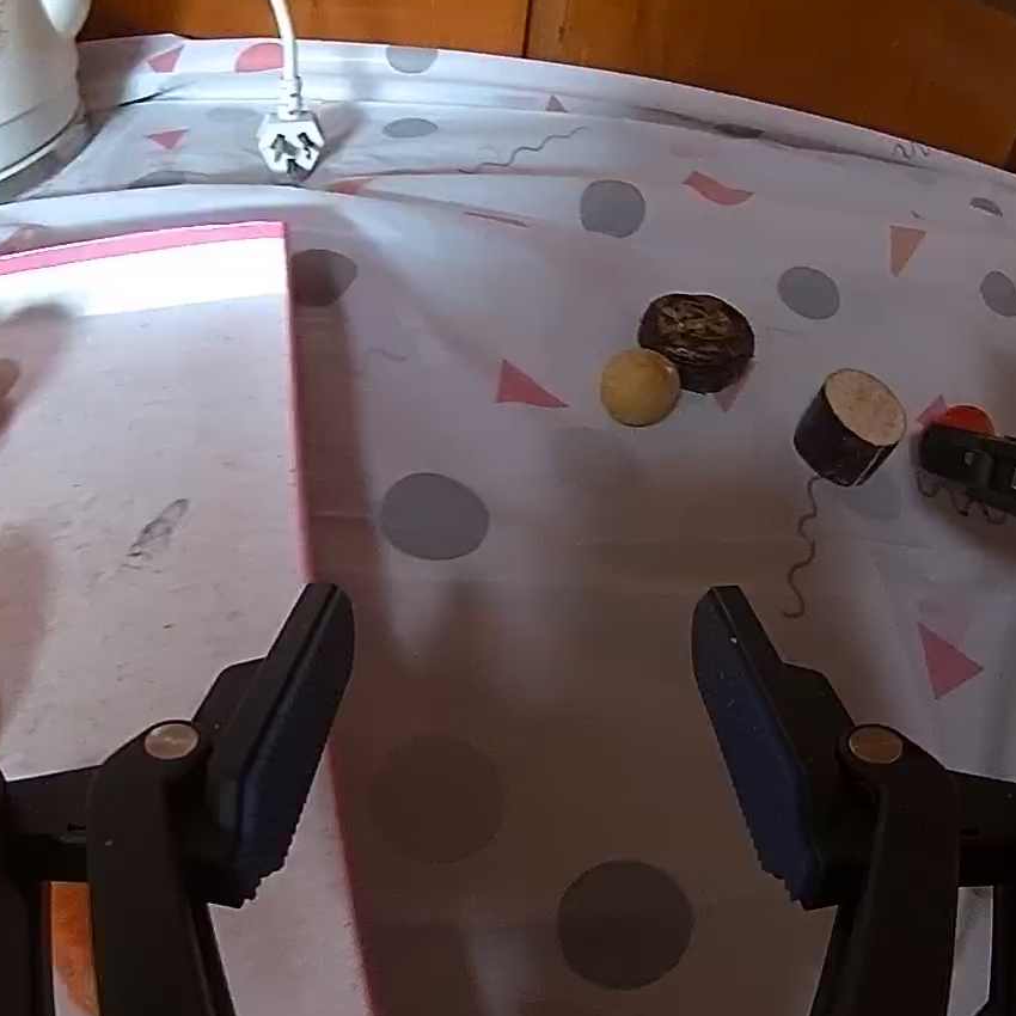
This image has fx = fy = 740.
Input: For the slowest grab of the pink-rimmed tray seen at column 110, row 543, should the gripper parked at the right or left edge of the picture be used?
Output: Right
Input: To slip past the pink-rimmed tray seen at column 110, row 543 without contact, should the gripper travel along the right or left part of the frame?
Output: Right
